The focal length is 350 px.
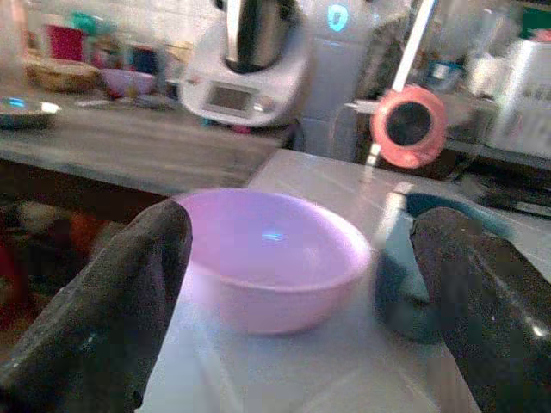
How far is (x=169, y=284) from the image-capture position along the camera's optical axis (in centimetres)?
8.2

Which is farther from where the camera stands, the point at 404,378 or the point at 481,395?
the point at 404,378

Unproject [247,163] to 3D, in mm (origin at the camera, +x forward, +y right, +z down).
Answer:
(592, -45, -67)

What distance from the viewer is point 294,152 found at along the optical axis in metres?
0.727

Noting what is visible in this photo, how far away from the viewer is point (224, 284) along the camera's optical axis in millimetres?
179

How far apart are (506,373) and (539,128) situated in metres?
0.759

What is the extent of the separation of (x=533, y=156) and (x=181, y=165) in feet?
2.171

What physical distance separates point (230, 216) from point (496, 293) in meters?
0.229

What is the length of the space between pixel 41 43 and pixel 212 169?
0.770 meters

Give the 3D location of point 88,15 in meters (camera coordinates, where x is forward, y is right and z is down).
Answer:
(1.055, -0.566, -0.572)

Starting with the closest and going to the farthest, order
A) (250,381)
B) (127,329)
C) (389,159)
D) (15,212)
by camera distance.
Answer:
(127,329)
(250,381)
(389,159)
(15,212)

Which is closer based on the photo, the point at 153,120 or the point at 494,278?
the point at 494,278

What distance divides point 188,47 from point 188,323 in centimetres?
94.0

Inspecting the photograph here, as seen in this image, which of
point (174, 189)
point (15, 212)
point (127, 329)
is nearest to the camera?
point (127, 329)

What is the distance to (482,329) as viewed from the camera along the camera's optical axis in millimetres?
69

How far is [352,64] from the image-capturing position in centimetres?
91.0

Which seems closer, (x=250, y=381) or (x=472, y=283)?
(x=472, y=283)

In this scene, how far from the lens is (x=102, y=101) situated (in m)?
0.827

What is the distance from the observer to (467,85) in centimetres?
77.5

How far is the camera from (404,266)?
224mm

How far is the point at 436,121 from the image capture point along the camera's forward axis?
2.093ft

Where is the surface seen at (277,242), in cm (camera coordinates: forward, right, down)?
(28.3, 0.3, 3.2)

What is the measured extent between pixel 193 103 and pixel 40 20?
0.612 meters
